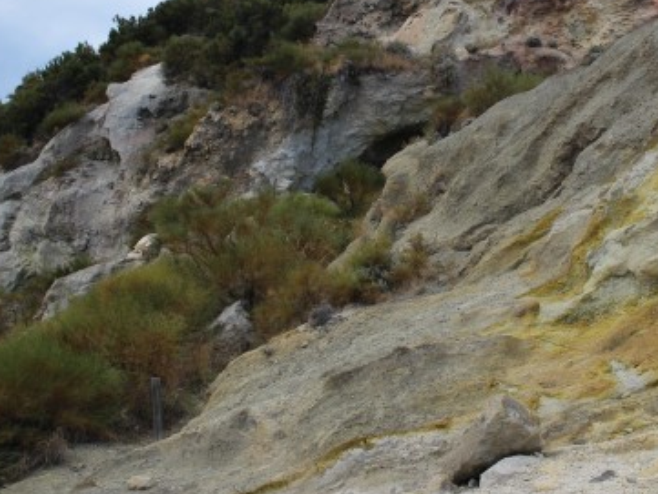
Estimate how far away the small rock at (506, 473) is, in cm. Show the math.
Endpoints: (479, 479), (543, 458)
Physical size ≈ 32.7 cm
Size in pixels = √((543 - 479)² + (479 - 458)²) = 67 px
Focal length ≈ 1100 px
Depth = focal length × physical size / size in pixels = 1100 × 32.7 / 67 = 536.9 cm
